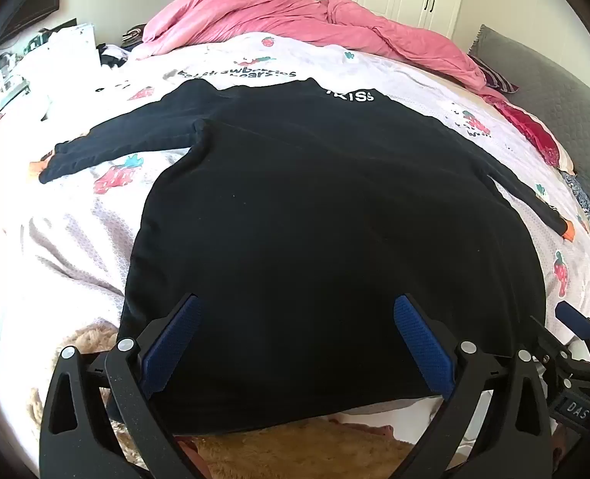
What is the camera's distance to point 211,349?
12.0cm

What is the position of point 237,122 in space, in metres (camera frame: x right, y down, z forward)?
(-0.067, -0.135, 0.245)

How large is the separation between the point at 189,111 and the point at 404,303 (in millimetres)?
311

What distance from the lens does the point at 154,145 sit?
0.710 ft

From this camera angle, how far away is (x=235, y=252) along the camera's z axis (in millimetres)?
152

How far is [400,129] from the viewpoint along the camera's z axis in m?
0.296

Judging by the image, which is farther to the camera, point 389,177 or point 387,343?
point 389,177

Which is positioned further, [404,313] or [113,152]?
[113,152]

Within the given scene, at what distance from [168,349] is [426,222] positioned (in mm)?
211

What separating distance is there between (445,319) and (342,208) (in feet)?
0.392

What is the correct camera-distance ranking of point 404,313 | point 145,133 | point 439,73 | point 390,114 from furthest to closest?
point 439,73, point 390,114, point 145,133, point 404,313

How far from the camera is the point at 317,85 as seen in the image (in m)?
0.349

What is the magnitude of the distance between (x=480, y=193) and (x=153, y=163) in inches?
15.20

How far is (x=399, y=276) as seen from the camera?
157mm

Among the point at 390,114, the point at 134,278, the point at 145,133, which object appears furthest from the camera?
the point at 390,114

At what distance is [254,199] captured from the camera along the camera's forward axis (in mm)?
176

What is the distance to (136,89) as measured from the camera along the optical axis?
0.358 metres

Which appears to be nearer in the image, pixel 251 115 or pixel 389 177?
pixel 389 177

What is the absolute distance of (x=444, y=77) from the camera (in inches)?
32.55

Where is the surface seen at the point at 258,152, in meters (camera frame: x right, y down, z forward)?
(-0.035, -0.084, 0.215)

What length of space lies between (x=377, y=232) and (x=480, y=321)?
0.404 feet

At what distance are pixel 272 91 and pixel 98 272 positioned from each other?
0.336 m

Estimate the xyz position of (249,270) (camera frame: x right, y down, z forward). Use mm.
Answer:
(-29, 20, 148)
